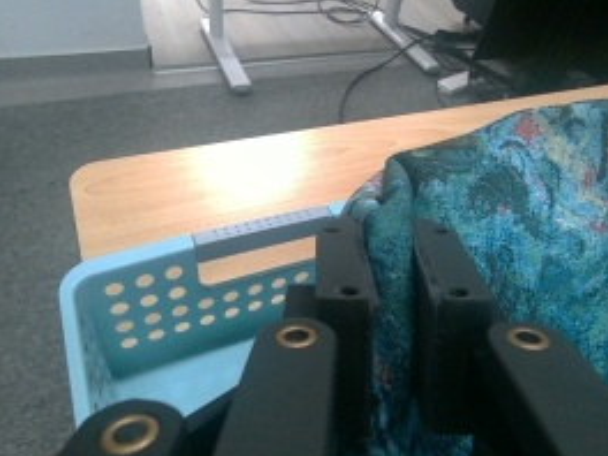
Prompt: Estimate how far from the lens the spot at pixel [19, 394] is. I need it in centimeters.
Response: about 93.8 centimeters

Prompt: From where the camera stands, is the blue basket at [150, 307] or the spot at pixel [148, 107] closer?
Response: the blue basket at [150, 307]

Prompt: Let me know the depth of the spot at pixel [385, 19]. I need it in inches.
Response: about 83.9 inches

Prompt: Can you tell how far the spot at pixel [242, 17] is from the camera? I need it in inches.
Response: about 82.0 inches

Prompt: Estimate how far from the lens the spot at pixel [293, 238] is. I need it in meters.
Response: about 0.287 meters

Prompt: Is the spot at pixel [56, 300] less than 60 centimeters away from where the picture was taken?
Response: no

